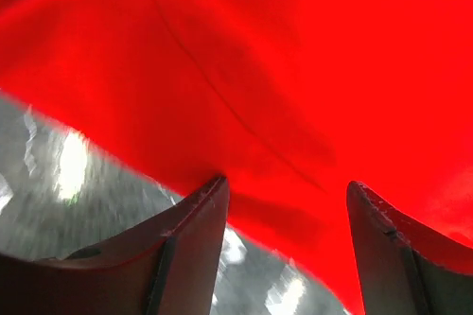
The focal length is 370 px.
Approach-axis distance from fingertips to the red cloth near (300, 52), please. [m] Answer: It's 0.035 m.
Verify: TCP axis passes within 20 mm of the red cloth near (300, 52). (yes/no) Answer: no
